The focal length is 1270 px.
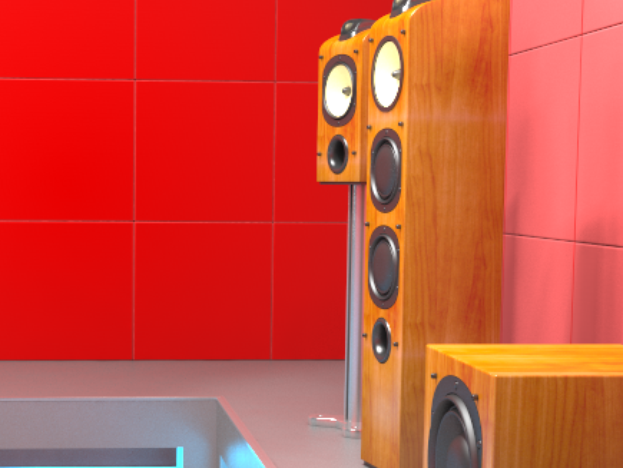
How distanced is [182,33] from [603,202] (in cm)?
194

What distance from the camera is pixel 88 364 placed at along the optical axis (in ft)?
14.4

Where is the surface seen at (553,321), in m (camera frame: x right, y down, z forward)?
(0.61, 0.22, 3.33)

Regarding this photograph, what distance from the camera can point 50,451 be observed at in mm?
3871

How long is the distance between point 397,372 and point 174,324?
6.29ft

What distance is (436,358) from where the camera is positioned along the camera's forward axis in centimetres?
218

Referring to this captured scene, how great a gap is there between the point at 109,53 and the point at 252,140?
23.4 inches

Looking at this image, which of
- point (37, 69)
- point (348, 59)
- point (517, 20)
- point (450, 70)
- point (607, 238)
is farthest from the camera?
point (37, 69)

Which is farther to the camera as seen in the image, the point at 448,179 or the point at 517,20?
the point at 517,20

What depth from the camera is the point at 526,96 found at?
11.6 ft

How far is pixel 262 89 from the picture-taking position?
4558mm

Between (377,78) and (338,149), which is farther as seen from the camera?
(338,149)

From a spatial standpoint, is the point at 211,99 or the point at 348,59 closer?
the point at 348,59

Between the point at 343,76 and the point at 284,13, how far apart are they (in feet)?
4.41

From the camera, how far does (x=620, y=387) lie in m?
1.93

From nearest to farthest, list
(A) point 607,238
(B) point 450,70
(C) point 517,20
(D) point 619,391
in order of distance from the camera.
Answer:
(D) point 619,391 → (B) point 450,70 → (A) point 607,238 → (C) point 517,20

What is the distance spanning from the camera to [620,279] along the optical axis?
2946 millimetres

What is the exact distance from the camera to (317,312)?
463 cm

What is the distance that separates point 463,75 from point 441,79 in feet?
0.16

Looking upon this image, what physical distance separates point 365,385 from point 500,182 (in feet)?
1.77

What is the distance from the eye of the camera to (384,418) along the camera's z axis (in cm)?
279

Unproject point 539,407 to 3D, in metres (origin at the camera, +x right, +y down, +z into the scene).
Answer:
(0.33, 0.25, 1.91)

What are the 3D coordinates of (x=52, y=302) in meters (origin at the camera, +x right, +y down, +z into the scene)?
(-0.92, 0.24, 4.44)
